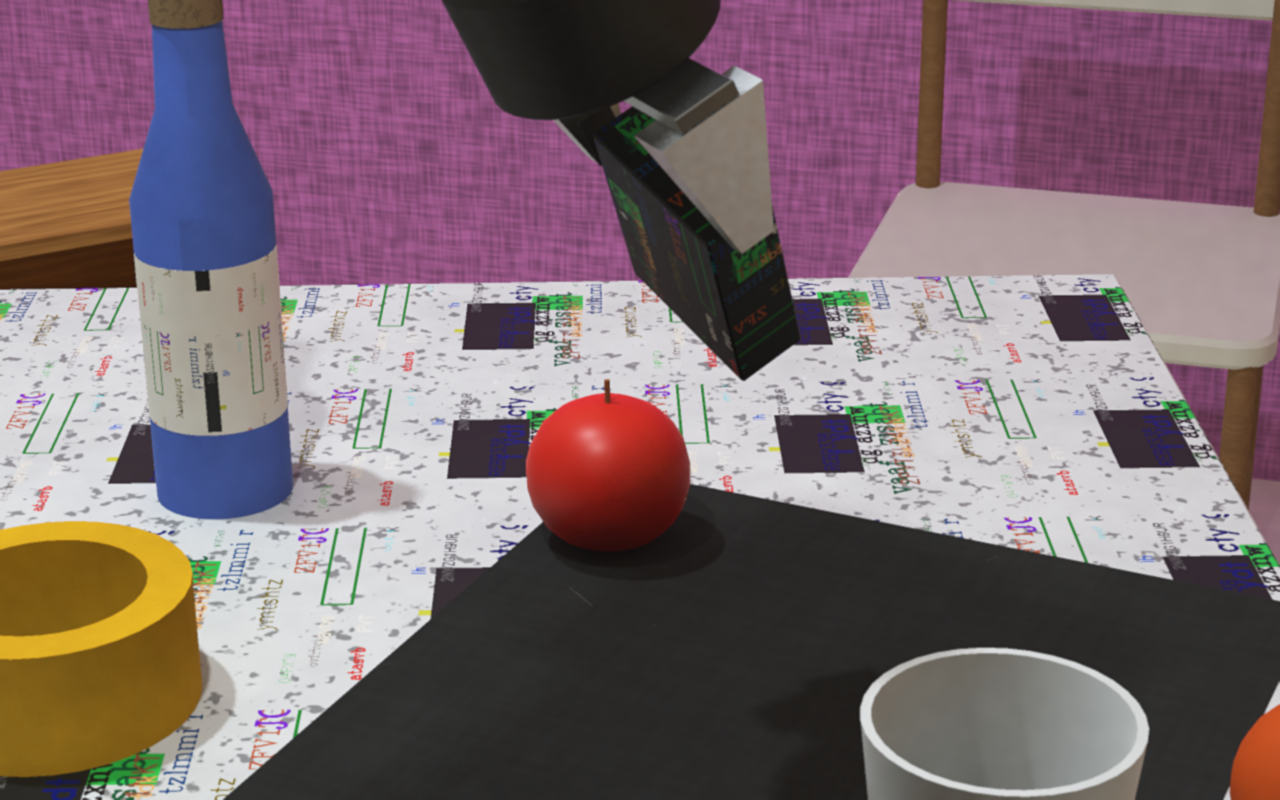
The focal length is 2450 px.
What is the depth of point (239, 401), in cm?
104.4
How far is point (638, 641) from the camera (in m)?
0.961
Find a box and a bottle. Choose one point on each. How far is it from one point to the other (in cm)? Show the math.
Box: pixel (697, 257), depth ≈ 80.2 cm
Bottle: pixel (208, 283), depth ≈ 102.0 cm
Difference in the image plane ≈ 19.8 cm
Depth difference = 102.0 - 80.2 = 21.8 cm
Total distance = √(difference in the image plane² + depth difference²) = √(19.8² + 21.8²) = 29.4 cm
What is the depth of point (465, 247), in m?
3.352
